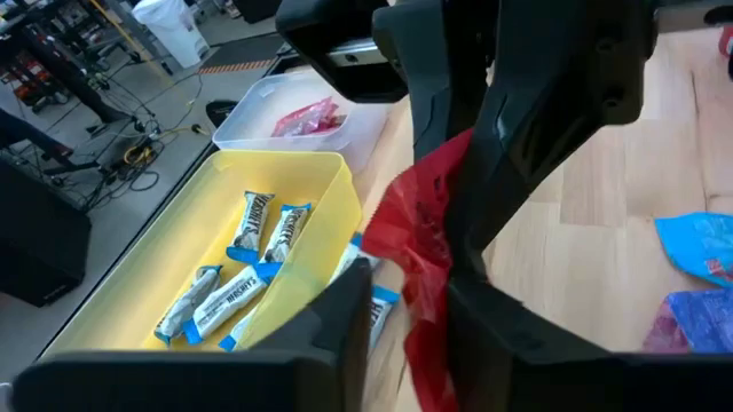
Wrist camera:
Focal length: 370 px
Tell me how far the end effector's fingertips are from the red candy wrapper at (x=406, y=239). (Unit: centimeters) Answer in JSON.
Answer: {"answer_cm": 2.1}
